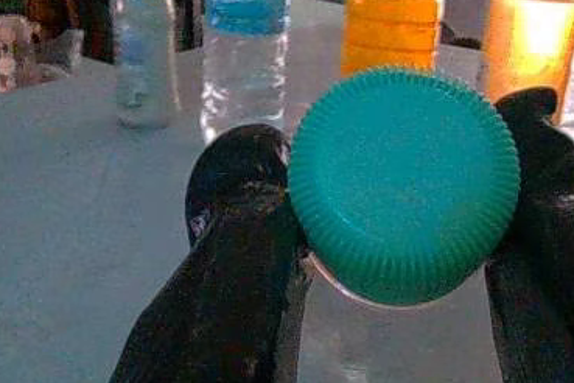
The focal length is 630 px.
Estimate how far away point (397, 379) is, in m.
0.264
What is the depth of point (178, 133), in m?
0.497
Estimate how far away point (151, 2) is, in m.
0.473
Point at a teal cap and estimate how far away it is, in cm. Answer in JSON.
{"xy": [405, 172], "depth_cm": 8.3}
